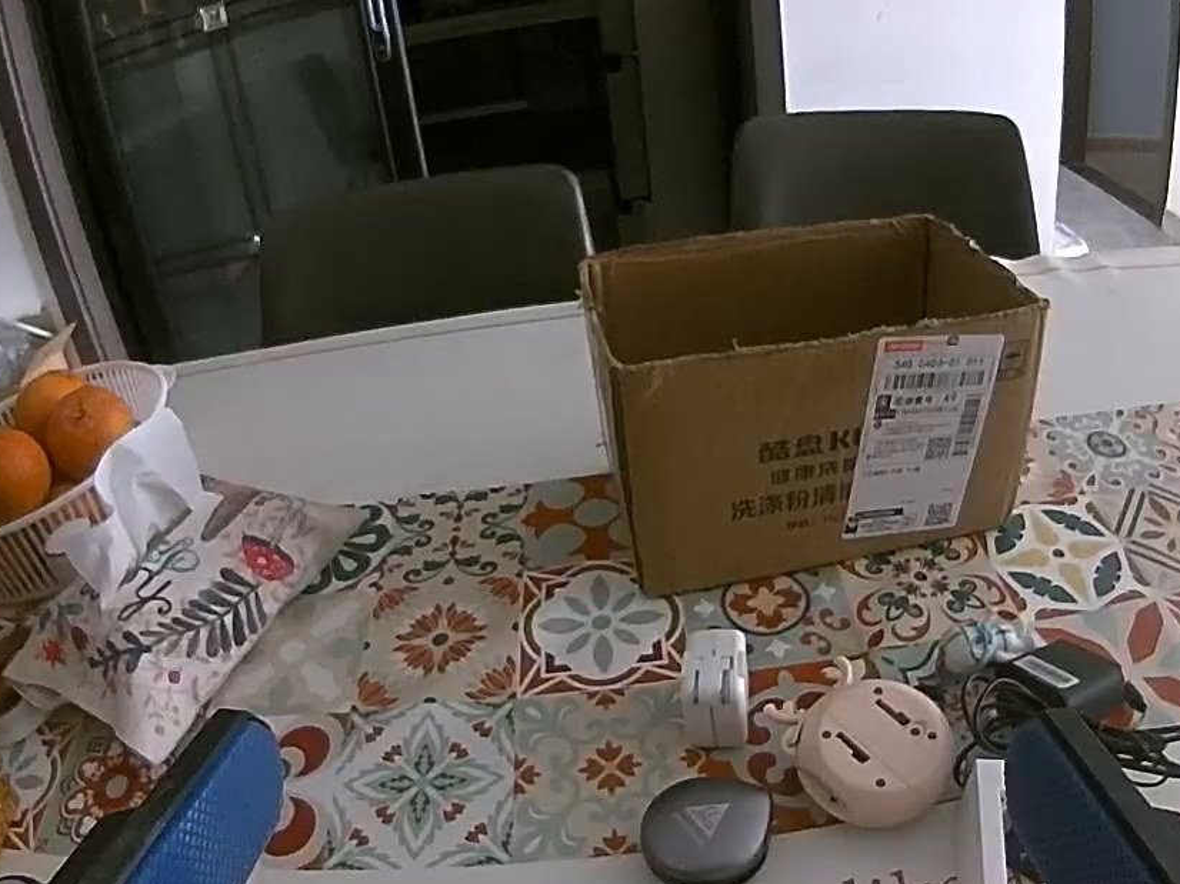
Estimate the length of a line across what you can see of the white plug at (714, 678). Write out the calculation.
Actual span ≈ 5.9 cm
Edges: (714, 627), (714, 749)
Span in pixels = 749 − 627 = 122 px
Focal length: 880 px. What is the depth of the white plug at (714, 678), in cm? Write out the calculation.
Distance from the camera = focal length × actual span ÷ span in pixels = 880 × 5.9 ÷ 122 = 42.6 cm
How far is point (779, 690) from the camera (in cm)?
43.6
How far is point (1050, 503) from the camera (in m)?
0.531
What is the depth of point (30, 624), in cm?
49.2
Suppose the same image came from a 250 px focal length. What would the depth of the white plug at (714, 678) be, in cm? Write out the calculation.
Distance from the camera = focal length × actual span ÷ span in pixels = 250 × 5.9 ÷ 122 = 12.1 cm
